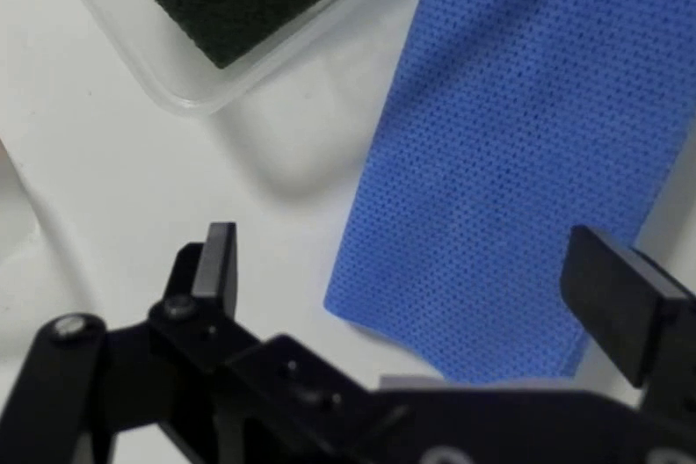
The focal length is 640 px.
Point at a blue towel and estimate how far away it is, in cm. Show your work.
Location: (516, 136)
Edges: (397, 69), (657, 197)
Span in pixels = sqrt((657 - 397)^2 + (197 - 69)^2) = 290 px
Physical span: about 11.7 cm
Depth = focal length * physical span / span in pixels = 640 * 11.7 / 290 = 25.8 cm
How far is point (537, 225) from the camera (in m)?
0.28
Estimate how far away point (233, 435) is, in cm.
9.5
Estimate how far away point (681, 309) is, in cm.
12.6
